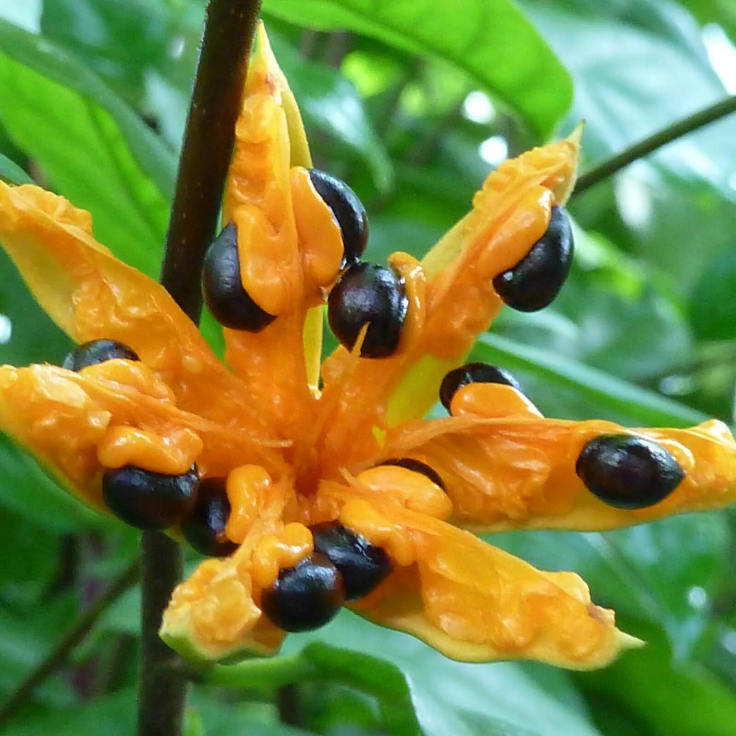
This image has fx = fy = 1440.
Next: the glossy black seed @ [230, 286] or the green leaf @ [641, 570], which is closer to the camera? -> The glossy black seed, I think.
